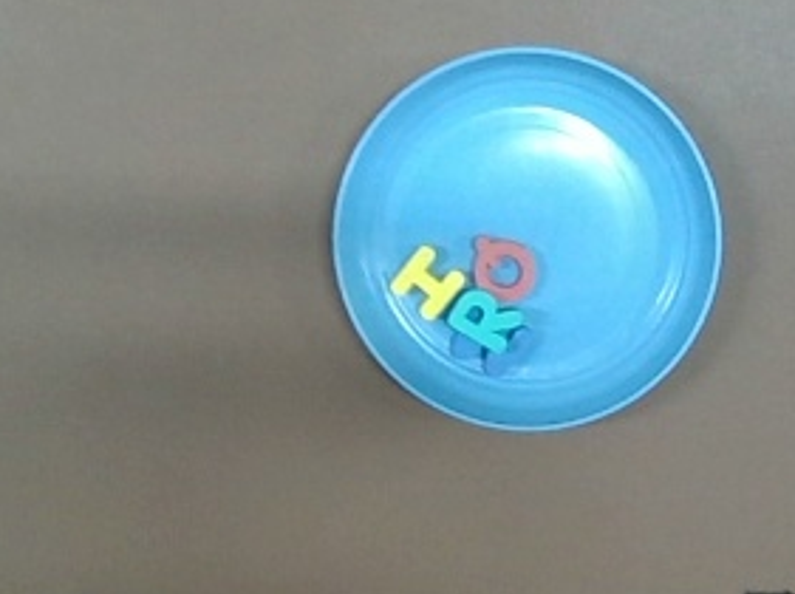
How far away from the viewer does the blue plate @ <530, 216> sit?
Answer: about 57.5 cm
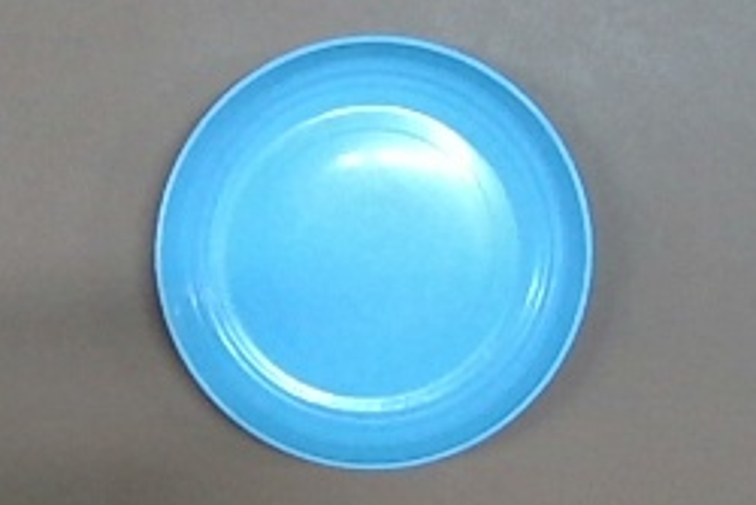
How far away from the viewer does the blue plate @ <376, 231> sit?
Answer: about 54.7 cm
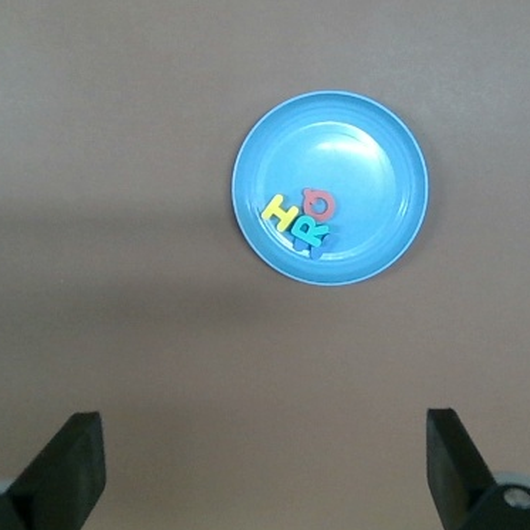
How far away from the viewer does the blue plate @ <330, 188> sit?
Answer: about 57.3 cm
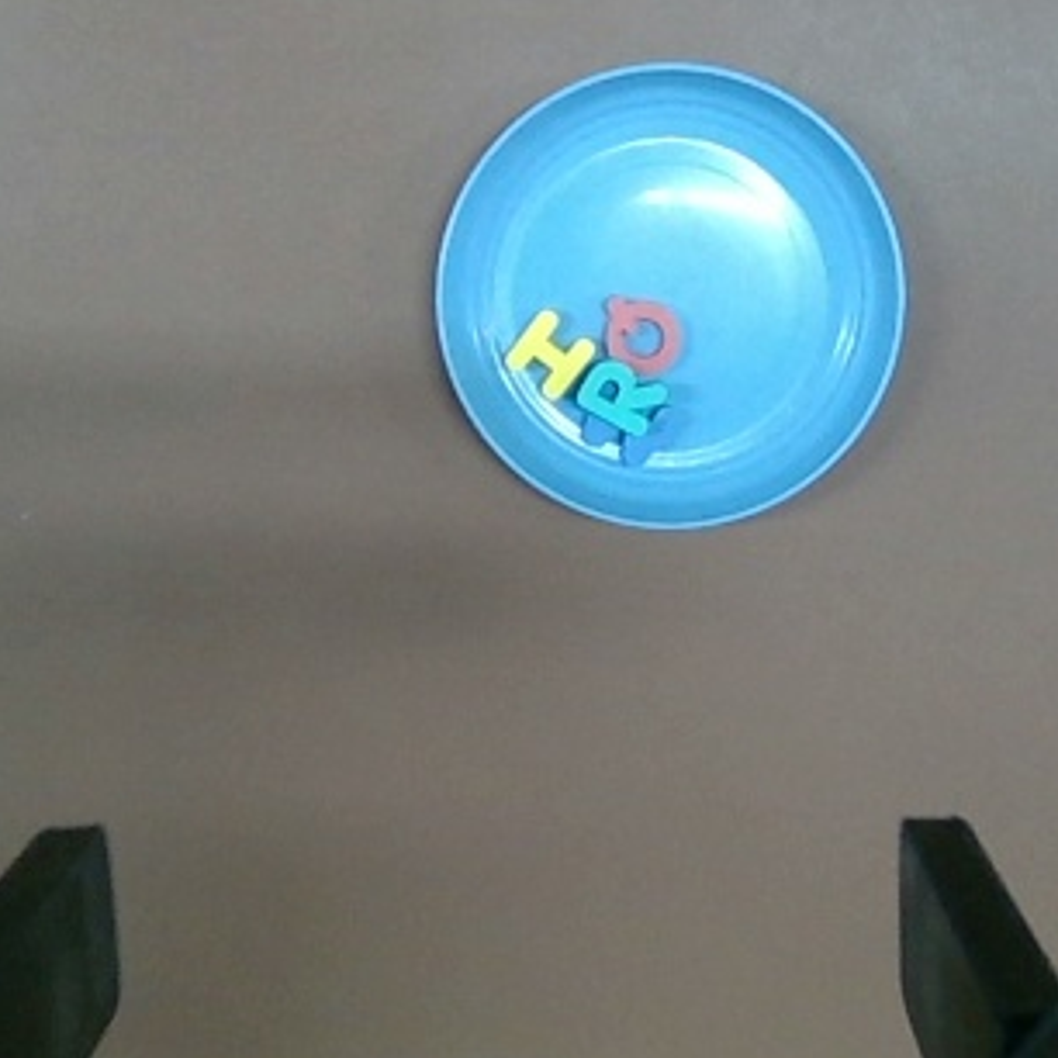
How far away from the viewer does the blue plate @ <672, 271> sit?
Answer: about 58.2 cm
